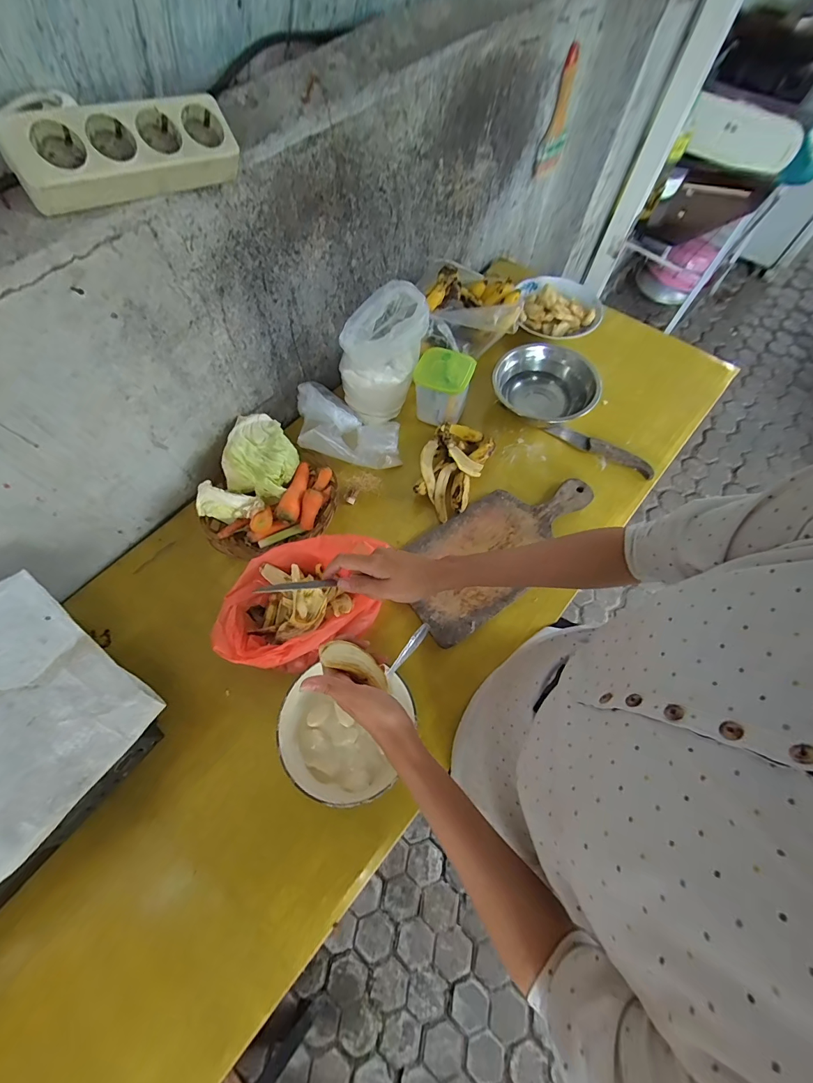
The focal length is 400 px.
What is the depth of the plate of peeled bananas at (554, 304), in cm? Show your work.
Opposite edges: (522, 308), (603, 308)
Real span ~ 17.4 cm
Apparent span = 603 - 522 = 81 px
Distance = focal length * real span / apparent span = 400 * 17.4 / 81 = 85.9 cm
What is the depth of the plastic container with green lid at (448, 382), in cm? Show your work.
Opposite edges: (439, 347), (439, 426)
Real span ~ 14.5 cm
Apparent span = 426 - 347 = 79 px
Distance = focal length * real span / apparent span = 400 * 14.5 / 79 = 73.4 cm
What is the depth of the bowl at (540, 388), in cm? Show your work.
Opposite edges: (492, 383), (602, 383)
Real span ~ 20.7 cm
Apparent span = 602 - 492 = 110 px
Distance = focal length * real span / apparent span = 400 * 20.7 / 110 = 75.3 cm
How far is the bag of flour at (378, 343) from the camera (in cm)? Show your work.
Opposite edges: (410, 282), (364, 420)
Real span ~ 25.3 cm
Apparent span = sqrt((410 - 364)**2 + (420 - 282)**2) = 145 px
Distance = focal length * real span / apparent span = 400 * 25.3 / 145 = 69.8 cm
